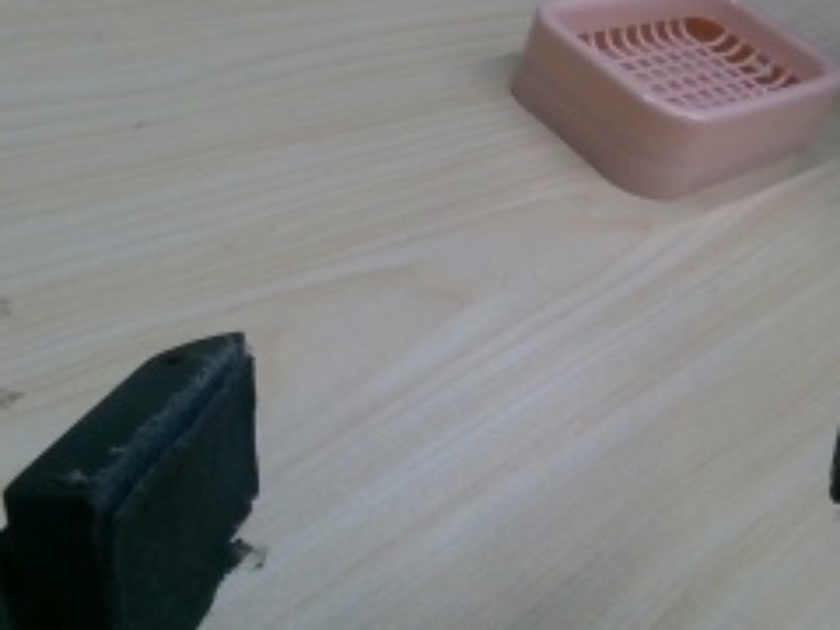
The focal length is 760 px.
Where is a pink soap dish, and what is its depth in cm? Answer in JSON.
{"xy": [624, 82], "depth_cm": 26.2}
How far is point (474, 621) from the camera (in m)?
0.157
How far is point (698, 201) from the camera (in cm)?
28.2
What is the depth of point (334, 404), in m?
0.185
